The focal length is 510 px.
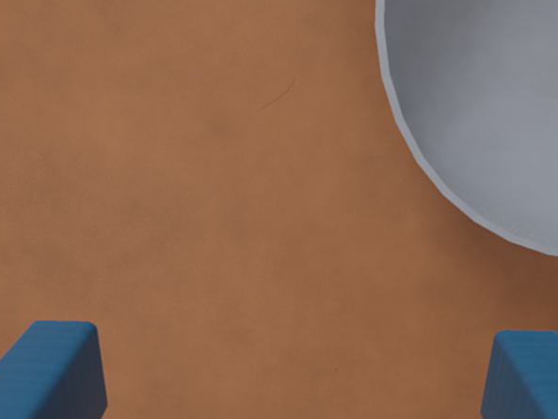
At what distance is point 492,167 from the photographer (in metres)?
0.228

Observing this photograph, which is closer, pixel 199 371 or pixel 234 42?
pixel 234 42

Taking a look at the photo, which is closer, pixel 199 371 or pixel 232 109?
pixel 232 109

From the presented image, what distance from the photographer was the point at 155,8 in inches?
9.24

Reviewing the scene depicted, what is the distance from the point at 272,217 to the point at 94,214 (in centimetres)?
9.2

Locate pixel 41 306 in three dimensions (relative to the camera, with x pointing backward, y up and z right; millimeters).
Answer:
(-285, -53, -130)

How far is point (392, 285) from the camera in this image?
274 mm

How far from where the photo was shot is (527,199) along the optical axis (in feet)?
0.736

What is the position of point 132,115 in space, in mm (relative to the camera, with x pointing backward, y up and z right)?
(-250, 45, -71)

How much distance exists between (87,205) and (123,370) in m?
0.100

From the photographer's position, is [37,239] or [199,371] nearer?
[37,239]

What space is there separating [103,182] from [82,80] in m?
0.050

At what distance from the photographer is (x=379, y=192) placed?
10.15 inches

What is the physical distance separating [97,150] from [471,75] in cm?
18.3

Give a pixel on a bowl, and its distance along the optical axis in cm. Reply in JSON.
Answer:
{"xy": [552, 112], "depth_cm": 23.7}

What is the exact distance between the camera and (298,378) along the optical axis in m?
0.294

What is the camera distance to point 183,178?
0.851 feet

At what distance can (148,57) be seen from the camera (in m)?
0.242
